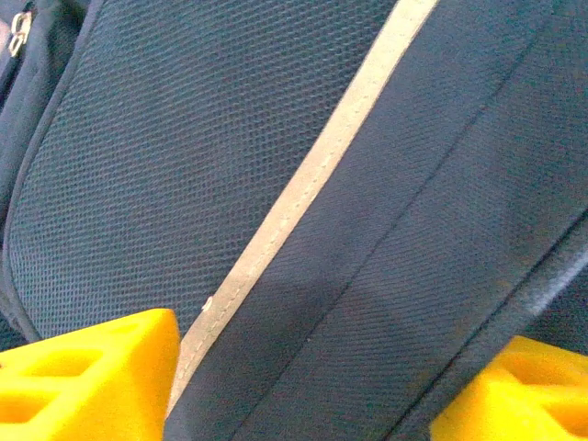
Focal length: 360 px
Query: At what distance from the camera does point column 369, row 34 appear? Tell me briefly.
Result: The depth is 9.2 cm.
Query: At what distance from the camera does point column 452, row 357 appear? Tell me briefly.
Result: The depth is 6.7 cm.
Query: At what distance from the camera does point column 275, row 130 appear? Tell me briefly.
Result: The depth is 10.0 cm.
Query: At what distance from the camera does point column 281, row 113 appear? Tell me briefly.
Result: The depth is 9.9 cm.
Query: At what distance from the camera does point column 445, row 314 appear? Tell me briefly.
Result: The depth is 6.9 cm.
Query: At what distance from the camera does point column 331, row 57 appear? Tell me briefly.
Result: The depth is 9.5 cm.
